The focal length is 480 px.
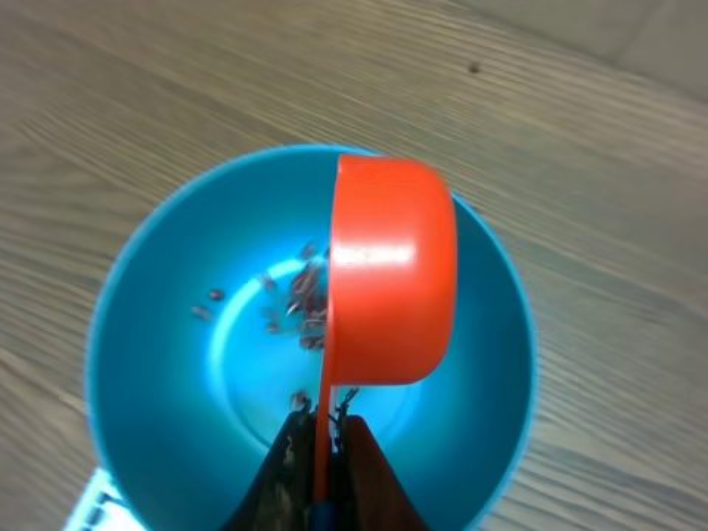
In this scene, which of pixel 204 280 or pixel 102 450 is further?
pixel 204 280

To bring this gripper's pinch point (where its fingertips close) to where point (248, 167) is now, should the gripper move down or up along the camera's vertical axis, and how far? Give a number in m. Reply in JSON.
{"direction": "up", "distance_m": 0.076}

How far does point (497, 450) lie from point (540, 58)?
0.962 ft

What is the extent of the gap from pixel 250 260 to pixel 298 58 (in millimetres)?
184

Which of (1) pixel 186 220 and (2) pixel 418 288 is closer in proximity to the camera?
(2) pixel 418 288

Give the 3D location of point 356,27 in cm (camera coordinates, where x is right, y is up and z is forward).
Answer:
(0.2, 18.0, 35.9)

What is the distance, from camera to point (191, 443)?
207 millimetres

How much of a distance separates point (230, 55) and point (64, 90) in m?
0.123

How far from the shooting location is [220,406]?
9.02 inches

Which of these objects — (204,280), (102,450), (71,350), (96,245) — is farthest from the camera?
(96,245)

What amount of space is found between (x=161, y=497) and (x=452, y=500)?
105mm

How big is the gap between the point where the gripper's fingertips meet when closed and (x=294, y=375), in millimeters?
145

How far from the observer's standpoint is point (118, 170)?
0.316 meters

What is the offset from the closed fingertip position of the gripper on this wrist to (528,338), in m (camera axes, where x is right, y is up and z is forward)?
(0.067, 0.008, 0.082)

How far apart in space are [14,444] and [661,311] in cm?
38.1

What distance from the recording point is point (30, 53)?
0.348 m

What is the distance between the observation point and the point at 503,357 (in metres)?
0.192

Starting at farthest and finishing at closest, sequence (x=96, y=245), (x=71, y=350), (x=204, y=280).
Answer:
(x=96, y=245) > (x=71, y=350) > (x=204, y=280)

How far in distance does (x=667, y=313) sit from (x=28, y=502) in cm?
37.7

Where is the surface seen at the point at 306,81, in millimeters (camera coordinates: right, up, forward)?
(-35, 132, 342)

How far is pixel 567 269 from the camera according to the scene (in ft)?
0.977

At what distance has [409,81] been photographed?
34.3 centimetres

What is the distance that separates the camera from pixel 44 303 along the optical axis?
0.285 m

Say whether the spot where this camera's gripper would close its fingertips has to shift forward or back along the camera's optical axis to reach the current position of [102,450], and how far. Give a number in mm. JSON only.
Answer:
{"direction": "forward", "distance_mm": 67}

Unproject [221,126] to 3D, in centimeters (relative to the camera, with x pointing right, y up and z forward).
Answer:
(-9.2, 9.7, 32.9)

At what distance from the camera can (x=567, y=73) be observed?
1.138 feet
